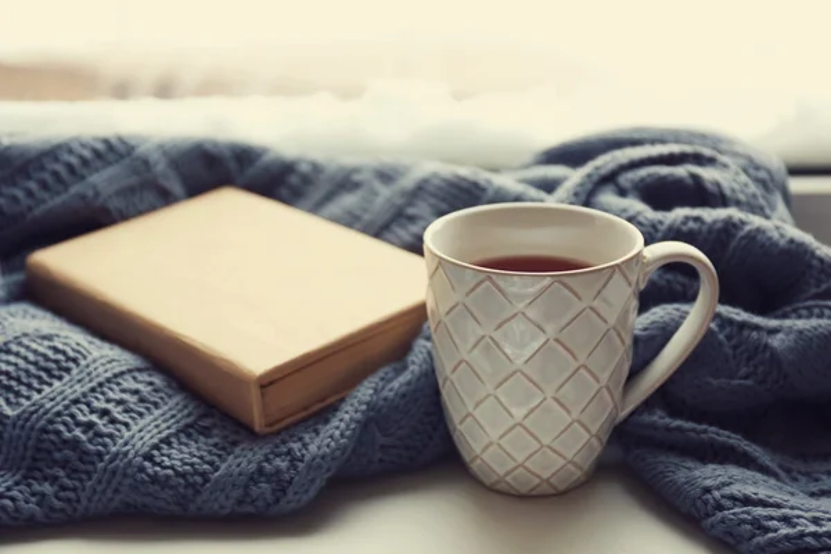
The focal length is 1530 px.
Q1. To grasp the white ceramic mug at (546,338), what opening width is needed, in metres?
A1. 0.104

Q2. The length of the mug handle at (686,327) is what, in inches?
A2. 3.0

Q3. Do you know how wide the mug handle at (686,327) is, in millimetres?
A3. 32

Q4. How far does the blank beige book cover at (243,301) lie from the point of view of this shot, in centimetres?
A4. 68.2

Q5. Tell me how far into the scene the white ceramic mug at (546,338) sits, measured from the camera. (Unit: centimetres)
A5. 60.0

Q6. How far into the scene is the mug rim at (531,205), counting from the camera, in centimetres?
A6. 65.7

